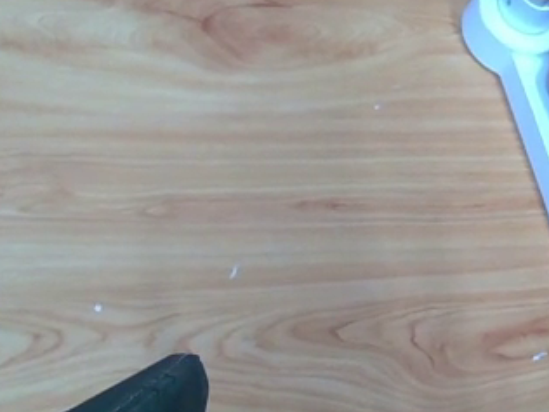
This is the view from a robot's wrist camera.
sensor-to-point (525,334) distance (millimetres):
380
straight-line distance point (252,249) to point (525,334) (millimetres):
150
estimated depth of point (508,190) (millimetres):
413
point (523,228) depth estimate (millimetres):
405
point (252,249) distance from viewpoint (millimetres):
379
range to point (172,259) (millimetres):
372
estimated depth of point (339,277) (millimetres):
379
